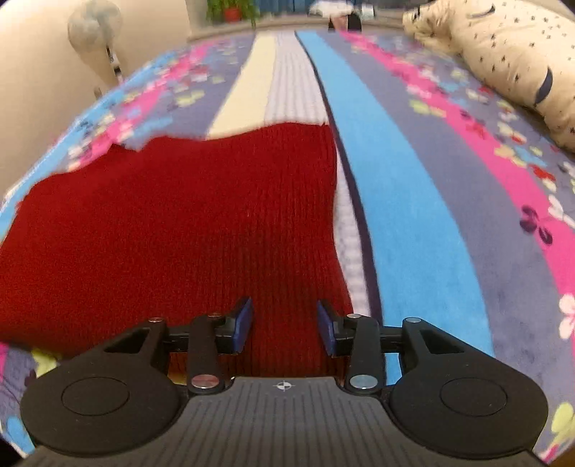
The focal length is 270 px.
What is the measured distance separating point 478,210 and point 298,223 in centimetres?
23.1

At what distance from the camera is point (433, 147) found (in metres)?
0.343

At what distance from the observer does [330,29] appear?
146.6 cm

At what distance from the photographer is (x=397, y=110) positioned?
1.407 ft

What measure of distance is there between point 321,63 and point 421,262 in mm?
690

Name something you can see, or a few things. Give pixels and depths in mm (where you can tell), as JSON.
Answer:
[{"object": "bed", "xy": [413, 215], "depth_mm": 255}, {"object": "standing fan", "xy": [95, 26]}]

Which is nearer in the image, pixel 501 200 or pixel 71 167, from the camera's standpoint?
pixel 501 200

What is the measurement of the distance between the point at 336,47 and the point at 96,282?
1.073 meters

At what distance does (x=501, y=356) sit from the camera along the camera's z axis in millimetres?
156

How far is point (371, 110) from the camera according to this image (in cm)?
42.6

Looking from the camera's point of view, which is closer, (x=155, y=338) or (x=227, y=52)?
(x=155, y=338)

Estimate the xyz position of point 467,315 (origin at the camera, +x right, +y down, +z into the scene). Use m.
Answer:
(0.155, 0.063, 0.183)

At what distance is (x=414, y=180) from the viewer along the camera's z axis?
0.292m

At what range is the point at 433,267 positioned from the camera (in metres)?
0.215

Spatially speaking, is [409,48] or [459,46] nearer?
[459,46]

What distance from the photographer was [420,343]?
0.072 meters

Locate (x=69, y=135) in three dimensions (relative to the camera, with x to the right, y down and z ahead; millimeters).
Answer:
(-631, -307, 558)

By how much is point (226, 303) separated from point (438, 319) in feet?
0.536
